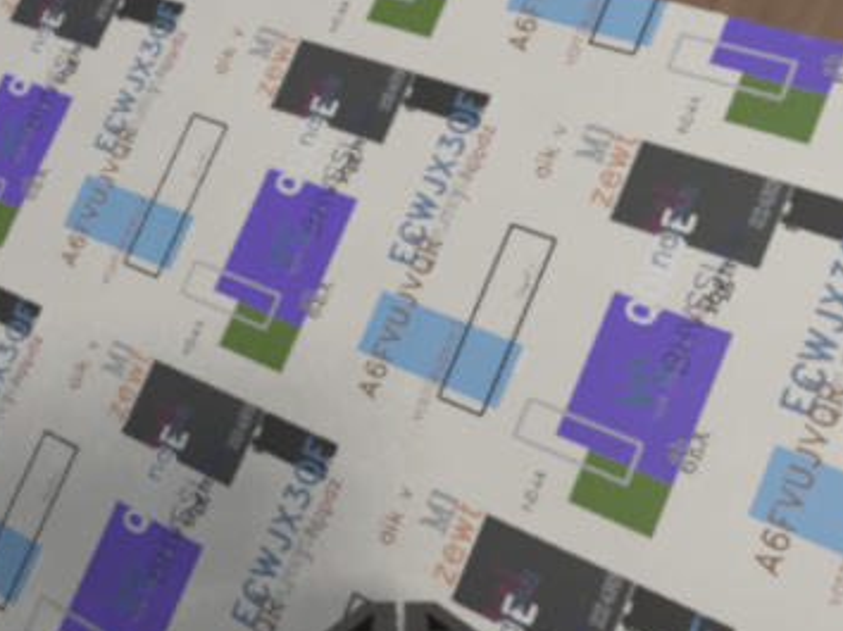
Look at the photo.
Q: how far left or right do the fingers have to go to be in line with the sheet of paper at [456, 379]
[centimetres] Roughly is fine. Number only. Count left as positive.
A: -1
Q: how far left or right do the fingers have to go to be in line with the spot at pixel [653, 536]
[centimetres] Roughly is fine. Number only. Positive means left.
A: -4
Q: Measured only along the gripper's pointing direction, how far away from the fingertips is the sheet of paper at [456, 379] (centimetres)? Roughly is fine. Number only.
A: 4
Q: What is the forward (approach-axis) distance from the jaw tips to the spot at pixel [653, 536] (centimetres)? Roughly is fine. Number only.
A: 2
